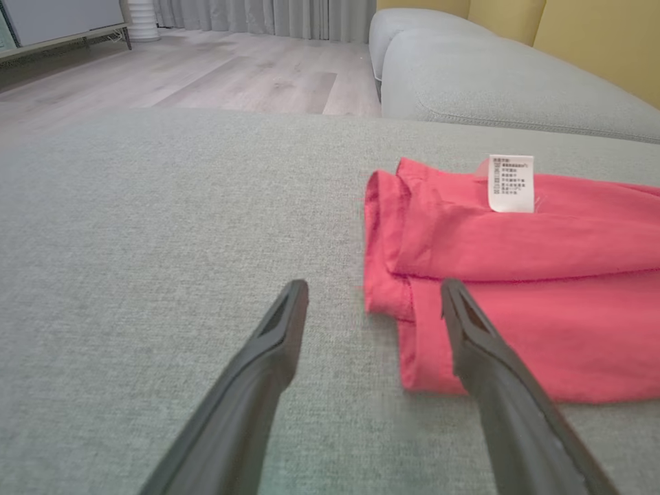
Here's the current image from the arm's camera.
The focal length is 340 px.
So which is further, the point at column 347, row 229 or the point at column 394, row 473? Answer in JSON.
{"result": "point at column 347, row 229"}
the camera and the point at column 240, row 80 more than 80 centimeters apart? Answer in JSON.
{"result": true}
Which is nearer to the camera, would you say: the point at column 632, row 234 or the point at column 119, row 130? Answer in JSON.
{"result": "point at column 632, row 234"}
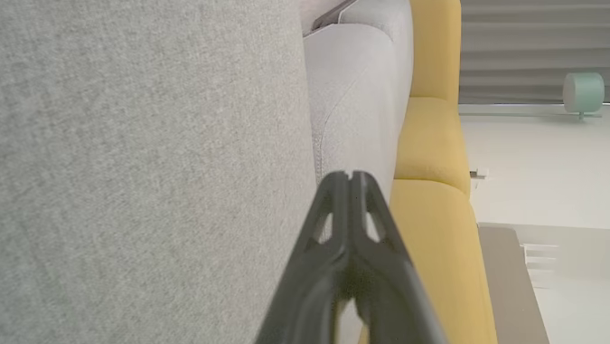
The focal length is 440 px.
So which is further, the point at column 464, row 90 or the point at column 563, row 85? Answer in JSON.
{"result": "point at column 464, row 90"}
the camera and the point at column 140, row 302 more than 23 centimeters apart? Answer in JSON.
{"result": false}
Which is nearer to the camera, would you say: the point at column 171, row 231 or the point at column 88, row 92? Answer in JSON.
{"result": "point at column 88, row 92"}
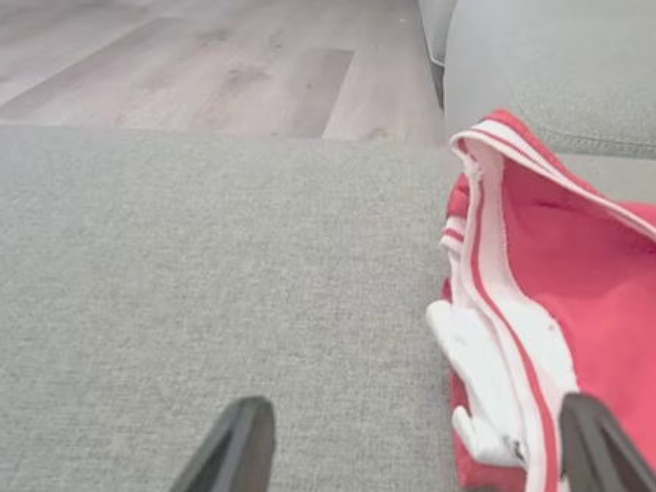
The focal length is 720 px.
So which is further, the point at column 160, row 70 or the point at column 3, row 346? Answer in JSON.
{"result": "point at column 160, row 70"}
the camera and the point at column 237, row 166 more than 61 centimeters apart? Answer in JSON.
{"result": false}
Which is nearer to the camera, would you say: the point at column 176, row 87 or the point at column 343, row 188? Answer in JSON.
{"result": "point at column 343, row 188"}
